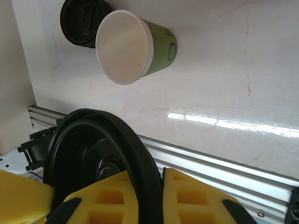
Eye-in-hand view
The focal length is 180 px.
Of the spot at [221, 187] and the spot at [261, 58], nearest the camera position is the spot at [261, 58].
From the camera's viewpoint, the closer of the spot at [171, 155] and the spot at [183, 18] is the spot at [183, 18].
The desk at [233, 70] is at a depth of 25.9 centimetres.
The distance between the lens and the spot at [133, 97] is 38.3 centimetres.
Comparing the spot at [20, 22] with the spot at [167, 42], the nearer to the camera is the spot at [167, 42].
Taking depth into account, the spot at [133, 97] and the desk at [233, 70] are 20.0 centimetres apart.
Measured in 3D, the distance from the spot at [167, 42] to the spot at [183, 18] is 6.3 centimetres.
